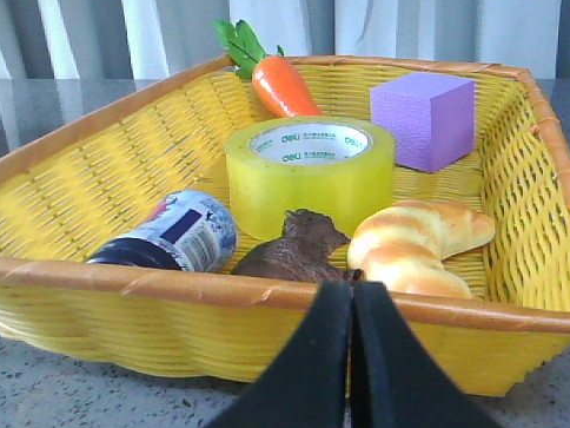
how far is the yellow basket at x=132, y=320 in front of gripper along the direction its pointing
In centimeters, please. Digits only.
9.1

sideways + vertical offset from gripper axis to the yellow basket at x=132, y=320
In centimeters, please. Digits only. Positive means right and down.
[-8.7, 5.7]

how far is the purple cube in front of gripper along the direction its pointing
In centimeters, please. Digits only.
32.1

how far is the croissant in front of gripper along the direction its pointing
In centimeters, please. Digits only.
16.5

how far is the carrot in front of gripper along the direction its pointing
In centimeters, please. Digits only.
40.5

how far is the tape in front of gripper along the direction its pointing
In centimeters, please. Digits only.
20.8

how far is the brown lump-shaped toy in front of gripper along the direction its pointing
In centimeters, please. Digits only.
16.1

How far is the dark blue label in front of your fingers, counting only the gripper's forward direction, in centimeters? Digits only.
15.4

